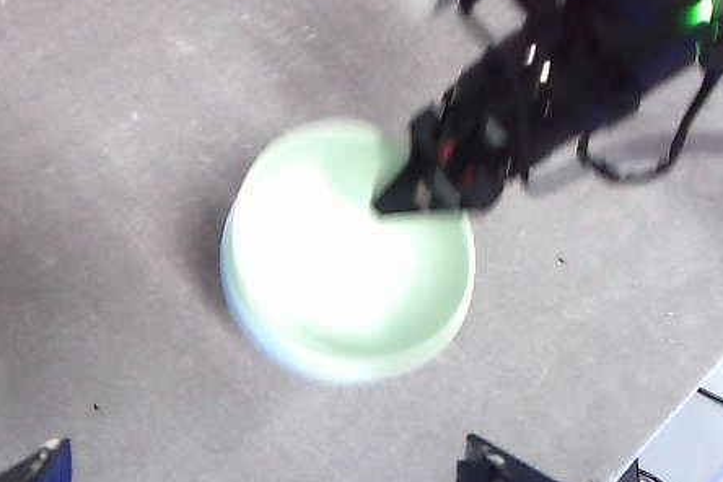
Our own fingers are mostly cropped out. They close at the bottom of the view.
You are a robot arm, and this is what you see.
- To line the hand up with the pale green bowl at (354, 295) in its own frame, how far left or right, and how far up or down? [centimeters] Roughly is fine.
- Right 5 centimeters; down 7 centimeters
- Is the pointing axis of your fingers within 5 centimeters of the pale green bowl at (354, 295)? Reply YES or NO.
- NO
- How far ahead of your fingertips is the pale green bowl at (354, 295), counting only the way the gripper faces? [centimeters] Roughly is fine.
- About 31 centimeters
